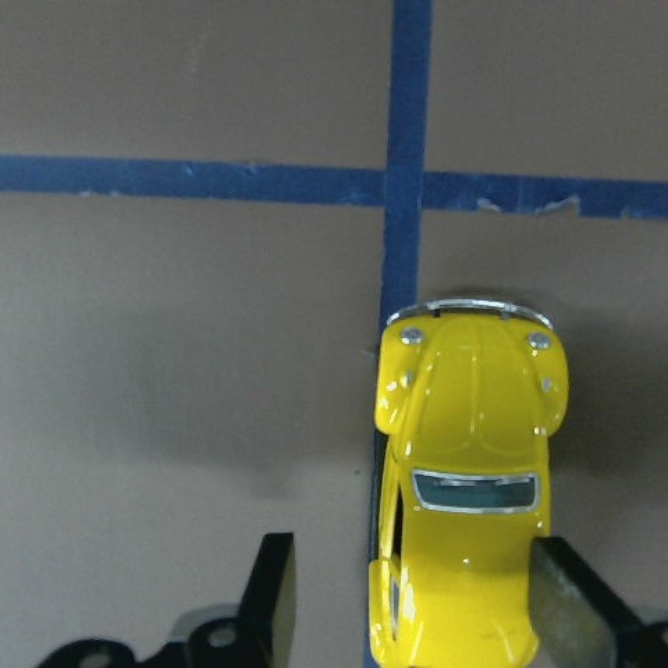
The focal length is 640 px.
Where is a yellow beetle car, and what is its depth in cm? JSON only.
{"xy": [466, 487], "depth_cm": 14.6}
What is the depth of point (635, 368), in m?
0.178
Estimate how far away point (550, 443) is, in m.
0.182
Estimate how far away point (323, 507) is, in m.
0.189
